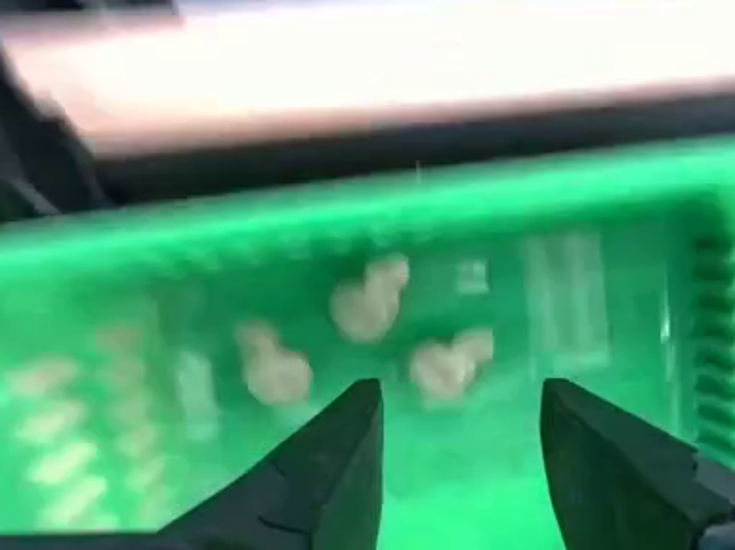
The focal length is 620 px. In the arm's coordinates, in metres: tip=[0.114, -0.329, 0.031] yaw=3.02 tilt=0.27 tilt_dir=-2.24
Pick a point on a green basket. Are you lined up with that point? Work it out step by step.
Green basket: pixel (420, 317)
Where the gripper would land: (442, 363)
Offset right in the picture ~ -0.004 m
Offset up in the picture ~ 0.010 m
Picture right, in the arm's axes = (cos(yaw), sin(yaw)) = (cos(3.02), sin(3.02)) = (-0.993, 0.121)
Picture up, in the arm's axes = (-sin(yaw), cos(yaw)) = (-0.121, -0.993)
Move = offset right * picture right + offset up * picture up = -0.004 * (-0.993, 0.121) + 0.010 * (-0.121, -0.993) = (0.003, -0.010) m
Target = tip + move = (0.114, -0.329) + (0.003, -0.010) = (0.117, -0.339) m
Distance to move = sqrt(0.003**2 + (-0.010)**2) = 0.010 m
Lined up (within 0.02 m)? 0.010 < 0.02, so yes
